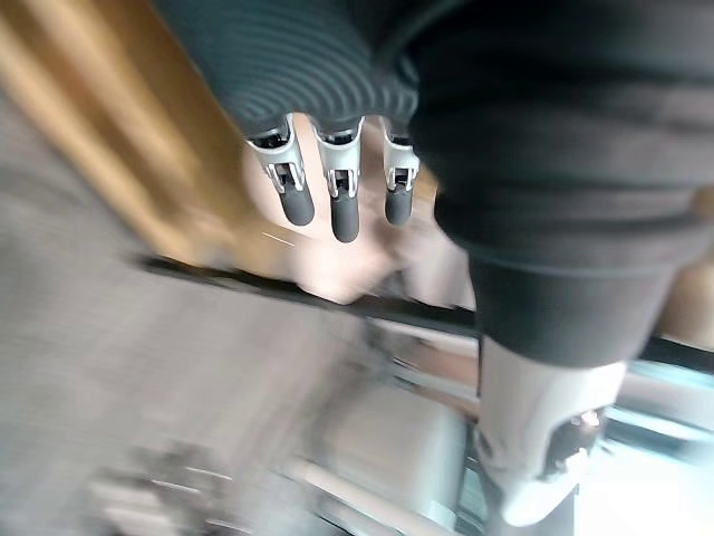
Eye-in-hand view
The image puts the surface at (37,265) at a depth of 0.49 meters.
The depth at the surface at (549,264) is 0.08 meters.
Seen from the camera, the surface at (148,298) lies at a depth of 0.65 meters.
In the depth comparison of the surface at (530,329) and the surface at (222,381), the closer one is the surface at (530,329).
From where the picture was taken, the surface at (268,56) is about 0.06 meters away.
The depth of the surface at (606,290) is 0.08 meters.
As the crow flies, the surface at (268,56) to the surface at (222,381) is 0.88 meters.
